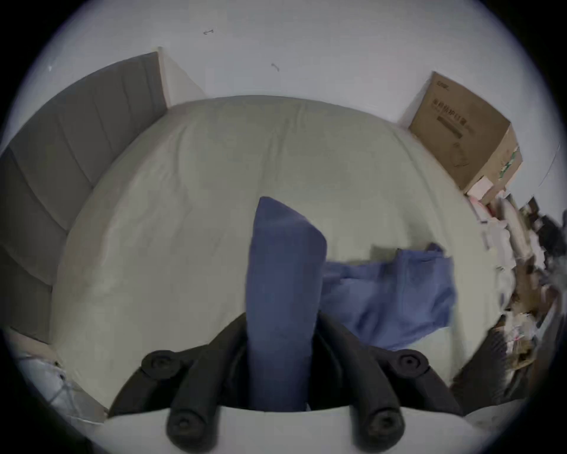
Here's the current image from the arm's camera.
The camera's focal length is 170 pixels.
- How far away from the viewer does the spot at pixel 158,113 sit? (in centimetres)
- 54 centimetres.
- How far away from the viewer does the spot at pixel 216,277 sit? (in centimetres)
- 22 centimetres.
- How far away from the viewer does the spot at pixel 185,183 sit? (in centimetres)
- 32 centimetres.
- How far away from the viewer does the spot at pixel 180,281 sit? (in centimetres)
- 21 centimetres.
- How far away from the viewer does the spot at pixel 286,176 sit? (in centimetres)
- 35 centimetres.
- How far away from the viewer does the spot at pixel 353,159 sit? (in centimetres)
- 42 centimetres.
